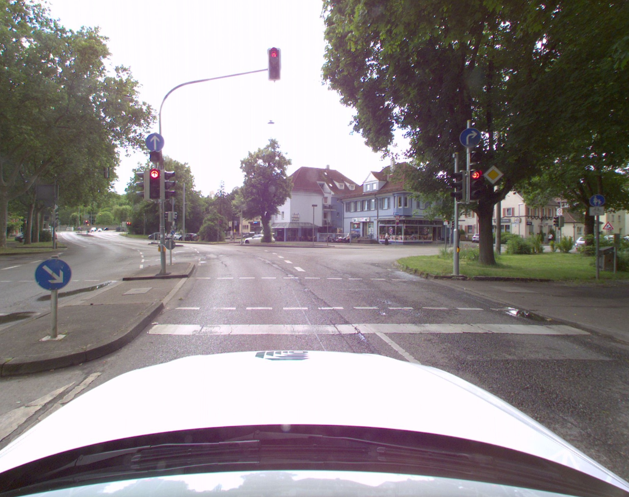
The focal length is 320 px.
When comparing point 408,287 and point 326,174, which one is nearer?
point 408,287

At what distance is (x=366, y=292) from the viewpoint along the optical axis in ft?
26.8

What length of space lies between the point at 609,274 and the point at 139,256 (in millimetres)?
22168

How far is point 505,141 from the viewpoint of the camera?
13.1 metres

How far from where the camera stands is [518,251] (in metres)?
27.4

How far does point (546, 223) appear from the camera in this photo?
5621 cm

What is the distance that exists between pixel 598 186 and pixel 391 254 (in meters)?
14.8

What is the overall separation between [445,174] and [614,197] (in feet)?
55.7

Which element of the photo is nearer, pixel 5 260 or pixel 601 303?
pixel 601 303

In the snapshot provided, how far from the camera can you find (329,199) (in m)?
60.7

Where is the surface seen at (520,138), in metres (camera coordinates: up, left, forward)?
(3.37, -6.27, 10.59)

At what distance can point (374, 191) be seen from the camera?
49.1m

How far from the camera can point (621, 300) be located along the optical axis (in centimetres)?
844

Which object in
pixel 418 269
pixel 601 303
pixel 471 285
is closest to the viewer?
pixel 601 303

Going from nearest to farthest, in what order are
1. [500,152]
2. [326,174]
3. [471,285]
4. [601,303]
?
[601,303], [471,285], [500,152], [326,174]

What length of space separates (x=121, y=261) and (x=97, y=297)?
992 cm

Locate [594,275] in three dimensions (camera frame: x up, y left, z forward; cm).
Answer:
(-90, -992, 1298)

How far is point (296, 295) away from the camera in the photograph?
290 inches

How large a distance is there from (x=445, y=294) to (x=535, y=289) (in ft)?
9.76

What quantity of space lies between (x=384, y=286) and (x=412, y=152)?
9.99 metres

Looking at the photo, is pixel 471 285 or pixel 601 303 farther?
pixel 471 285

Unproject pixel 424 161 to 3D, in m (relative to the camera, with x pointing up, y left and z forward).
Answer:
(4.59, -5.72, 17.79)

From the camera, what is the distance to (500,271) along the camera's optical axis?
1294 centimetres
